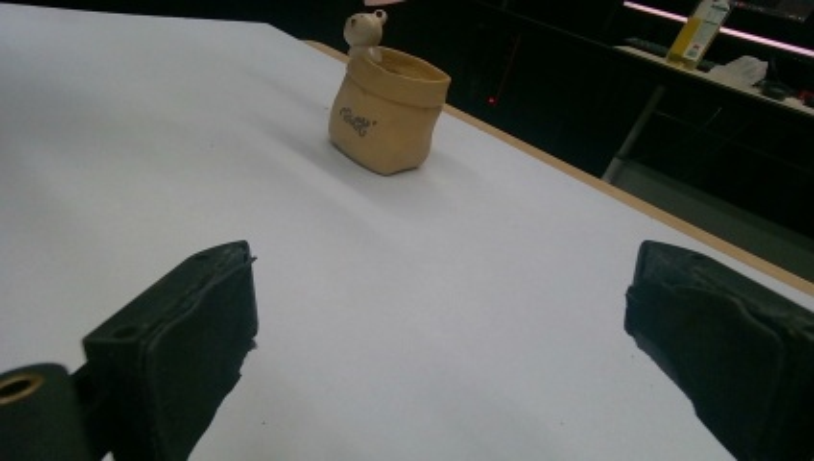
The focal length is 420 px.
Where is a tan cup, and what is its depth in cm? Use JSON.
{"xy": [390, 97], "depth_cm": 28.9}
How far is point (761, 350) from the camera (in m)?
0.061
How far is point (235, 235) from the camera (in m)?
0.223
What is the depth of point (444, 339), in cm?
19.9
